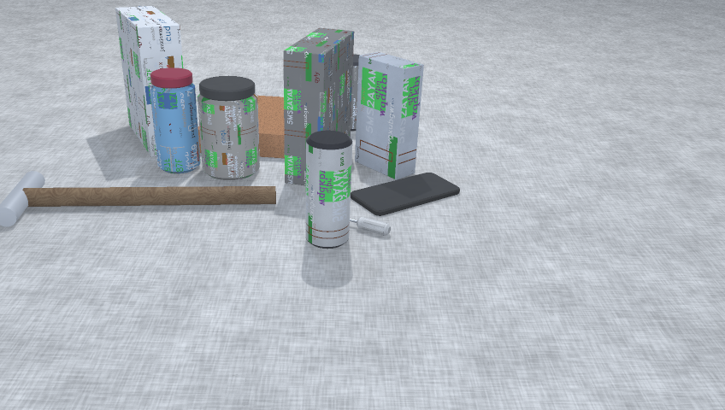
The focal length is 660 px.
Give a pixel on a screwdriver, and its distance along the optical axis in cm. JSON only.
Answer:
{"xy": [373, 225], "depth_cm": 82.7}

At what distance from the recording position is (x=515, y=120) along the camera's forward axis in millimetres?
1256

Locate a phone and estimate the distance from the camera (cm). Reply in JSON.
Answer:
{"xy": [403, 193], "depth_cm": 92.6}

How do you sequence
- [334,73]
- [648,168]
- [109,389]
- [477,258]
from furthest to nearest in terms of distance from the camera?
1. [648,168]
2. [334,73]
3. [477,258]
4. [109,389]

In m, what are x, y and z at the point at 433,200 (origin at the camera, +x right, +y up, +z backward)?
(0.098, 0.007, -0.922)

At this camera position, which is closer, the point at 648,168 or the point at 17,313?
the point at 17,313

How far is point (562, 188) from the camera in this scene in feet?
3.230

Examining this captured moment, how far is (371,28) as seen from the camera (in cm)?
196.6

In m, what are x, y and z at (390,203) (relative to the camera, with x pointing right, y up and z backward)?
(0.037, 0.002, -0.895)

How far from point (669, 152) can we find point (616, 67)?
59.0cm

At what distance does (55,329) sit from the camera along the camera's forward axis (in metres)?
0.637

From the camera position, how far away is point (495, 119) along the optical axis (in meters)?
1.260

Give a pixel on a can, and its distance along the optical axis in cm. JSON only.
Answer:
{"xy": [328, 188], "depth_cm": 75.6}

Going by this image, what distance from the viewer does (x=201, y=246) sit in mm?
789

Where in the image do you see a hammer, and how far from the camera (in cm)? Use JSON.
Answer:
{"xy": [124, 196], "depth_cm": 85.8}

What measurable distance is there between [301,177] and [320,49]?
182mm

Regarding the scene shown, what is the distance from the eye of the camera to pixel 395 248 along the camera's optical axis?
80.2cm

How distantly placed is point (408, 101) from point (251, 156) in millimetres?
238

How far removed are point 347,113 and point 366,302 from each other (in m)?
0.419

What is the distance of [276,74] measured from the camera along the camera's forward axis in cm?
147.4
